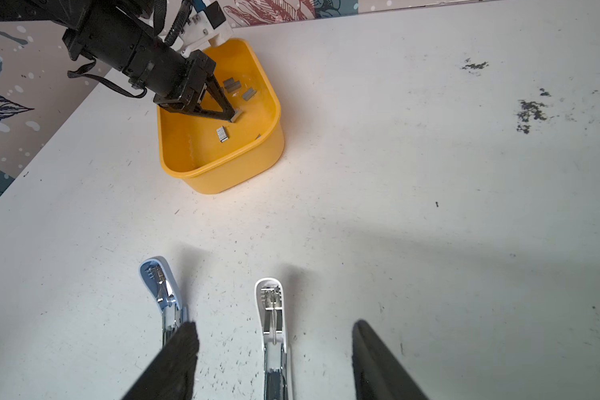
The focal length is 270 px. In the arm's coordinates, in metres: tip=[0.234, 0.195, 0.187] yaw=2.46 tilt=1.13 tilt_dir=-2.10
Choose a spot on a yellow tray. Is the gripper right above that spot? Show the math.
Yellow tray: pixel (236, 176)
Going straight down, the gripper lands at: (337, 368)
Offset right in the image ≈ -0.093 m
Offset up in the image ≈ 0.191 m
Image right, in the arm's axes = (cos(yaw), sin(yaw)) = (cos(2.46), sin(2.46)) = (-0.777, 0.630)
Image up, in the arm's axes = (-sin(yaw), cos(yaw)) = (-0.630, -0.777)
Move = offset right × image right + offset up × image up = -0.093 × (-0.777, 0.630) + 0.191 × (-0.630, -0.777) = (-0.048, -0.207) m
Goal = tip + move = (0.234, 0.195) + (-0.048, -0.207) = (0.186, -0.012) m
Length of the move = √((-0.048)² + (-0.207)²) = 0.212 m
Lined up (within 0.02 m)? 0.212 ≥ 0.02, so no
